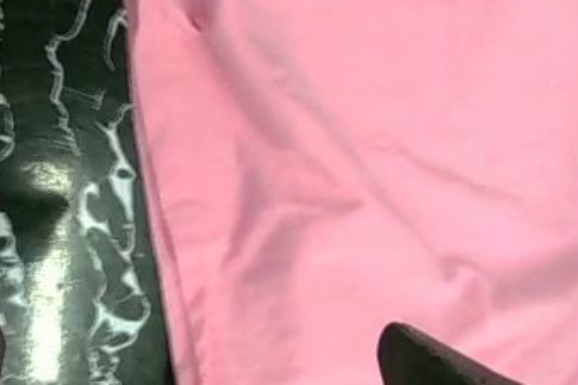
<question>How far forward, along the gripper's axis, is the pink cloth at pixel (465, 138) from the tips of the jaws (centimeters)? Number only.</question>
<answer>20.8</answer>
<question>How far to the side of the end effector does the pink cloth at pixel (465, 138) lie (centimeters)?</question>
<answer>right by 15.0</answer>
